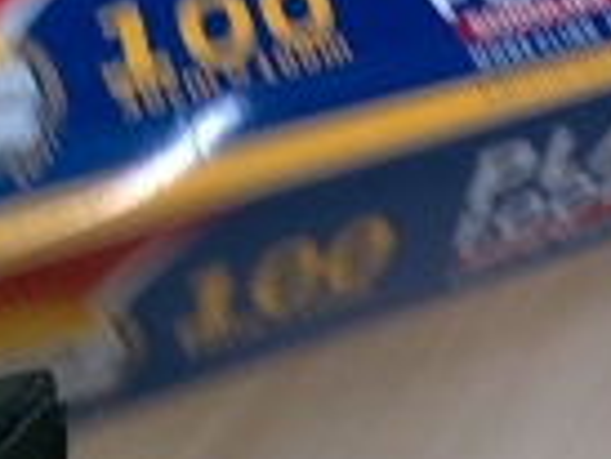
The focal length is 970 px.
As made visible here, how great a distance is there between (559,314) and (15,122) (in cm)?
13.5

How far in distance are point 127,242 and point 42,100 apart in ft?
0.077

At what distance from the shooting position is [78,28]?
0.489ft

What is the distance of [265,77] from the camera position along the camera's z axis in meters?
0.147

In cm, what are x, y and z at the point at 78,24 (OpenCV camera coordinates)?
(-3.2, -2.9, 14.9)

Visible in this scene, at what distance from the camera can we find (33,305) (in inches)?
5.58

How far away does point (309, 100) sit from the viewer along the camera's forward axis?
0.146m

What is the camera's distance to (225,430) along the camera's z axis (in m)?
0.205

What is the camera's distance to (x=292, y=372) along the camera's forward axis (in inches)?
8.40

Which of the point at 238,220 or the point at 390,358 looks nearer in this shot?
the point at 238,220

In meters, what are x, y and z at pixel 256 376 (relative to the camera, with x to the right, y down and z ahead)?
(-0.010, 0.032, 0.212)

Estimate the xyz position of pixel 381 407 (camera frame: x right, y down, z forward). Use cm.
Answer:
(1.7, 3.9, 20.9)

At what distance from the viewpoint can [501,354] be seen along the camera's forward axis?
21.8 centimetres

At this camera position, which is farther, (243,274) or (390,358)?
(390,358)

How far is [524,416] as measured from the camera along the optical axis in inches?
8.25

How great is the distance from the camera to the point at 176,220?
0.139 metres

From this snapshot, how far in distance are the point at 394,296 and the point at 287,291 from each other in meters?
0.027

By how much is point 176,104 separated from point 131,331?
3.8 cm

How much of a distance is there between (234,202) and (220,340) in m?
0.039
